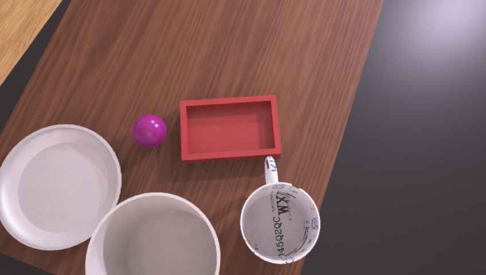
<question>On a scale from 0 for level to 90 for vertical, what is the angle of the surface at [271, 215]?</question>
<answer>0°</answer>
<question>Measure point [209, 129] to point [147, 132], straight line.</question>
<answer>0.082 m</answer>
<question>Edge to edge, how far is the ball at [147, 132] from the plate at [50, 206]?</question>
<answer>0.031 m</answer>
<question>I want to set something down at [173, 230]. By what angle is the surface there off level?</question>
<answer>0°</answer>
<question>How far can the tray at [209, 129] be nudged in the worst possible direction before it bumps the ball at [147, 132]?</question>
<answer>0.019 m</answer>
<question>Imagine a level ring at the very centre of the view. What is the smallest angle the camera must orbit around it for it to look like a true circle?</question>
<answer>14°</answer>
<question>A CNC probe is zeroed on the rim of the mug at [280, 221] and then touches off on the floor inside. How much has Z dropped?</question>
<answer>0.093 m</answer>
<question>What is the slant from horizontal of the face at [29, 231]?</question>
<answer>29°</answer>
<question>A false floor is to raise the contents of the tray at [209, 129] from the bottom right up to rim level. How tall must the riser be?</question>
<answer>0.014 m</answer>
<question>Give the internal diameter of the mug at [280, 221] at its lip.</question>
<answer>0.079 m</answer>
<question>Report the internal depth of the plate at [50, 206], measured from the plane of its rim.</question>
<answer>0.015 m</answer>
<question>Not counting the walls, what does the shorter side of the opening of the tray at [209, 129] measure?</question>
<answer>0.065 m</answer>
